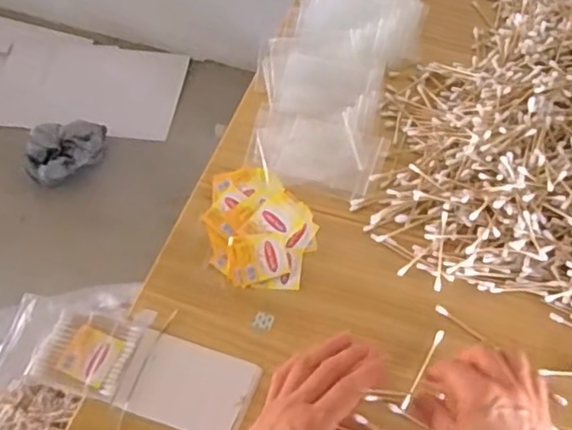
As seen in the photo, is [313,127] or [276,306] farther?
[313,127]

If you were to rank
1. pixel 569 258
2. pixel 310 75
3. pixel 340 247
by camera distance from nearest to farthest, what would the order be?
pixel 569 258, pixel 340 247, pixel 310 75

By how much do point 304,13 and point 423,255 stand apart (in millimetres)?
327

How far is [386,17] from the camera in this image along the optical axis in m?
0.658

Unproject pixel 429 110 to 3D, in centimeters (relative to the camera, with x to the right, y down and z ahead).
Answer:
(16.0, -11.6, 62.4)

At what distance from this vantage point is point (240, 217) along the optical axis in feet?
1.950

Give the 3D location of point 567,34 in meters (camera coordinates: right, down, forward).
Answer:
(0.305, -0.195, 0.580)

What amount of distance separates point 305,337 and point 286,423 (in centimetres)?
10.1

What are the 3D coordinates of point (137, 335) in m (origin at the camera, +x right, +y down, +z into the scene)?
(-0.129, 0.105, 0.569)

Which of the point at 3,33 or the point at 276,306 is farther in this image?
the point at 3,33

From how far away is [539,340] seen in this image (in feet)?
1.697

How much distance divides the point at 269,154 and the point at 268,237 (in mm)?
94

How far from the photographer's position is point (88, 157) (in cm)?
149.3

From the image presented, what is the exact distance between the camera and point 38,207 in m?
1.612

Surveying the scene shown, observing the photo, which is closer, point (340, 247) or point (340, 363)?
point (340, 363)

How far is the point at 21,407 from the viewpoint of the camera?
1123mm

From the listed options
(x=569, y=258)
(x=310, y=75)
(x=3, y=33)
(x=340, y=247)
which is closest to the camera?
(x=569, y=258)

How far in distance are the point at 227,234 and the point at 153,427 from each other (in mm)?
176

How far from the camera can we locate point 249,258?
57.9cm

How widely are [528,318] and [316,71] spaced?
13.58 inches

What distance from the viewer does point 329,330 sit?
1.807 feet

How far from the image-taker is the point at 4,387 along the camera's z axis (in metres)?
1.173

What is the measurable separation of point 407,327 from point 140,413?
23.8 cm
